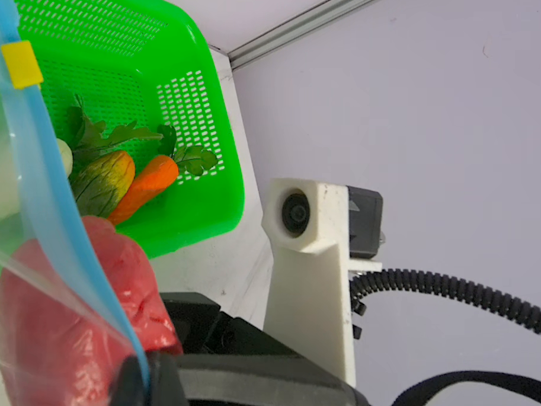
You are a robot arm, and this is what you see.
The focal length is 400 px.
Query: Guess how far pixel x=519, y=5 is from the lens.
[A] 1249 millimetres
[B] 384 millimetres
[C] 693 millimetres
Result: C
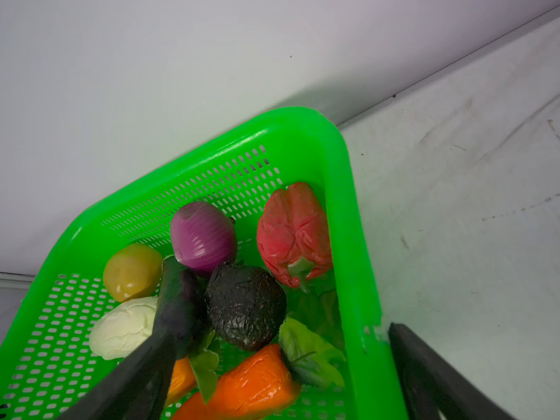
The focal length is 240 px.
Query: Guess how far pixel x=187, y=194 is from the lens.
[A] 230 millimetres
[B] 393 millimetres
[C] 674 millimetres
[D] 134 millimetres
Result: A
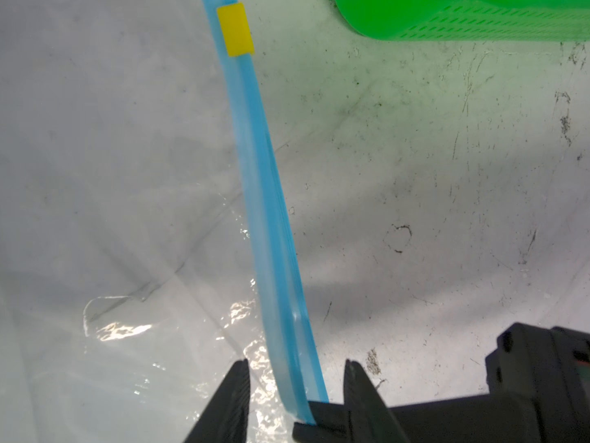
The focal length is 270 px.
Query: Guess how far pixel x=130, y=159 is from the lens.
[A] 147 millimetres
[B] 105 millimetres
Result: A
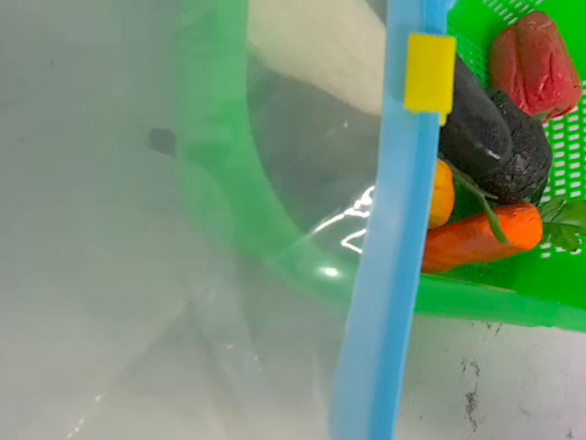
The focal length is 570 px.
Query: Guess how far pixel x=245, y=404 is from the lens.
[A] 119 millimetres
[B] 182 millimetres
[C] 278 millimetres
Result: C
